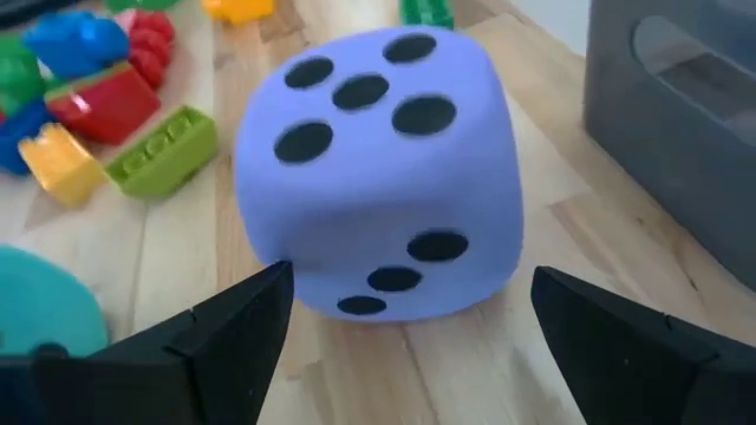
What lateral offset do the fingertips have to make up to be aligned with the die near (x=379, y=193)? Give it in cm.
1.0 cm left
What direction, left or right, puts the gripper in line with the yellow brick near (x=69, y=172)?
Left
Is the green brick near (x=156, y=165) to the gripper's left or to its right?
Left
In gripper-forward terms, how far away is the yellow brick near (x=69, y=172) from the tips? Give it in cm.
About 13.4 cm
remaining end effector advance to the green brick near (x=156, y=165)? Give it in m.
About 0.114 m
